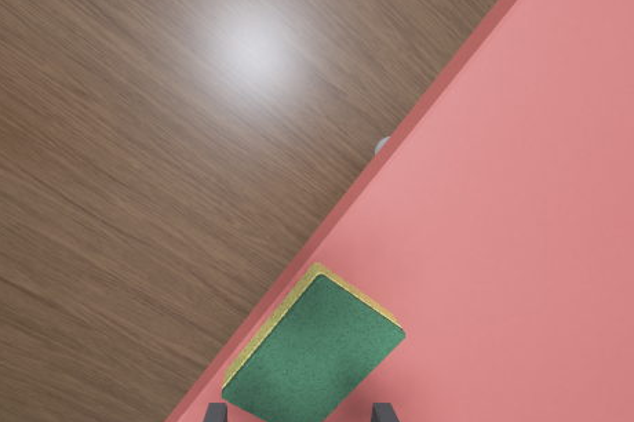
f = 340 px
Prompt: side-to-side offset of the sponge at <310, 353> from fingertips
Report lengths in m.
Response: I'd say 0.011 m right.

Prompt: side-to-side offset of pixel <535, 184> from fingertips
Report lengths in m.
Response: I'd say 0.138 m right.

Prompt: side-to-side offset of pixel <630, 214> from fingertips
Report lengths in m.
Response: I'd say 0.200 m right.

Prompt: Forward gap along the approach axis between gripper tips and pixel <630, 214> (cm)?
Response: Pixel <630, 214>: 9.4 cm.

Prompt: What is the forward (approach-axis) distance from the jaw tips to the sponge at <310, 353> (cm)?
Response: 6.8 cm from the fingertips.

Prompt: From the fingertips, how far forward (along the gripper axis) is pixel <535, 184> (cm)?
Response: Roughly 9.3 cm.

